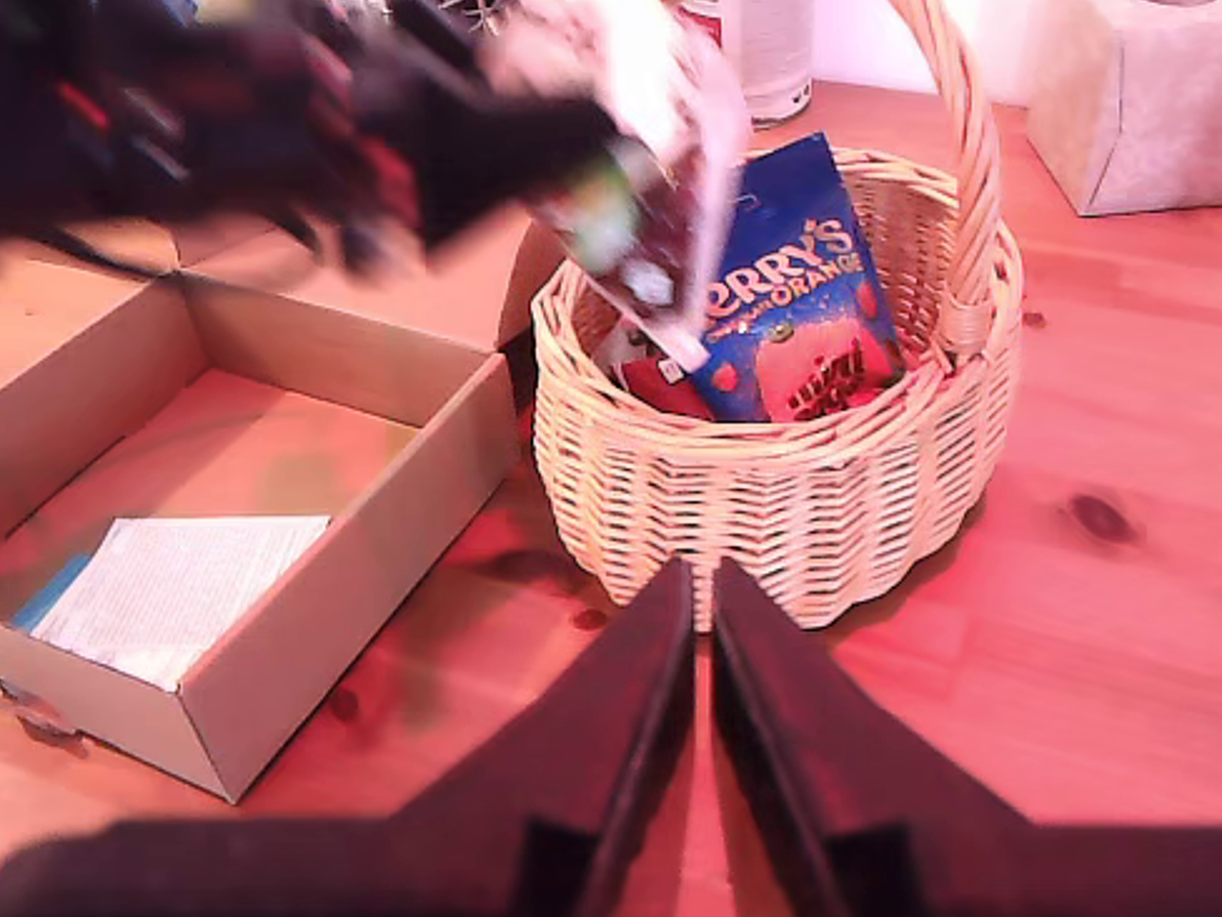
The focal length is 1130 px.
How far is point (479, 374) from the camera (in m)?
0.512
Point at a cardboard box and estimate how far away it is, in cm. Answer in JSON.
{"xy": [201, 397], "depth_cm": 60.7}
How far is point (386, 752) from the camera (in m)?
0.438
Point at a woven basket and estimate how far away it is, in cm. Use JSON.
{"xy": [830, 504], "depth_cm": 40.6}
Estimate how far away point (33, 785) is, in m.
0.433
